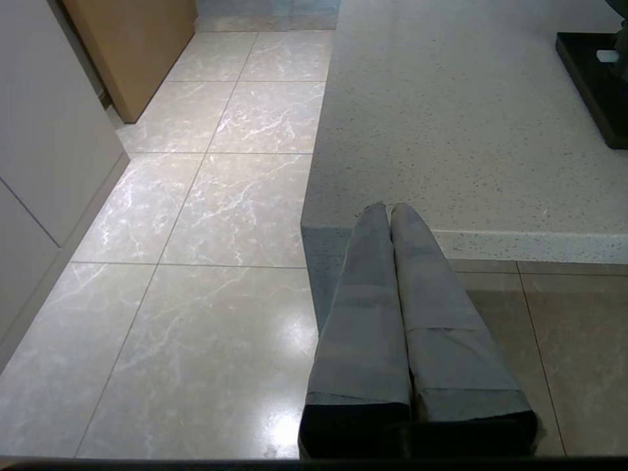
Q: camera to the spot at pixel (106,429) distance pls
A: roughly 111.8 cm
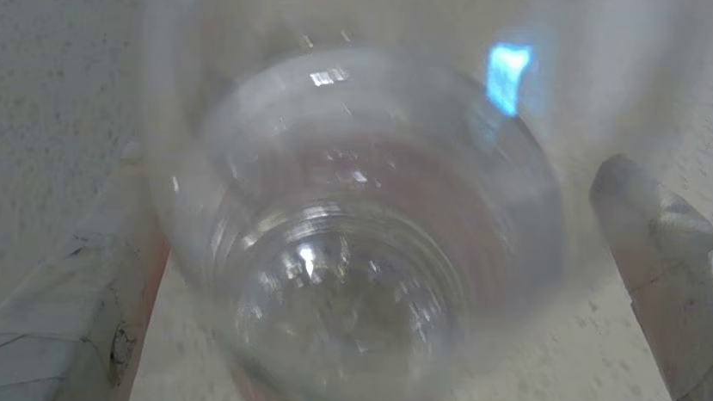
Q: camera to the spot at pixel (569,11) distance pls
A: roughly 29.1 cm
